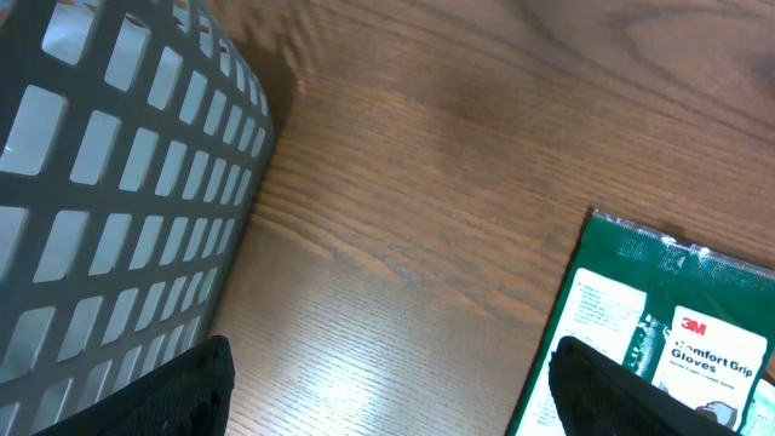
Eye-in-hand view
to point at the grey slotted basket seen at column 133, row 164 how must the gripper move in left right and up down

left by 10.3 cm / up by 2.2 cm

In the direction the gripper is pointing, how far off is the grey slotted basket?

about 8.1 cm

